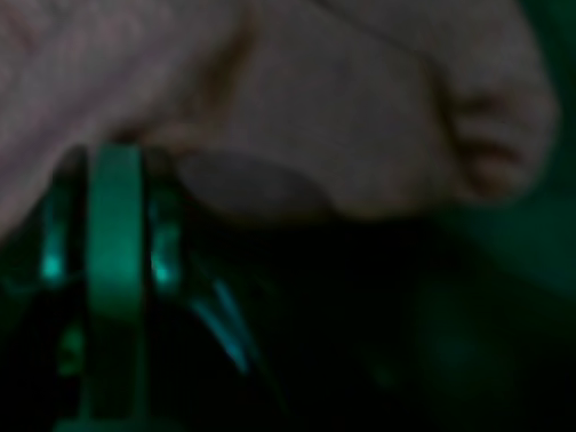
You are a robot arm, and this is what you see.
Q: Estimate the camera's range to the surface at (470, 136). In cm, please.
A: approximately 12.1 cm
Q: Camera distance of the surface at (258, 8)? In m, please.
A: approximately 0.126 m
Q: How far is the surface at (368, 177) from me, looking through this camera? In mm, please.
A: approximately 123 mm
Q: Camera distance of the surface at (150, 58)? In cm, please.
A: approximately 12.9 cm
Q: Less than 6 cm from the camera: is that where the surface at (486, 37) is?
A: no
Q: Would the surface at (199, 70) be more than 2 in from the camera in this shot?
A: yes
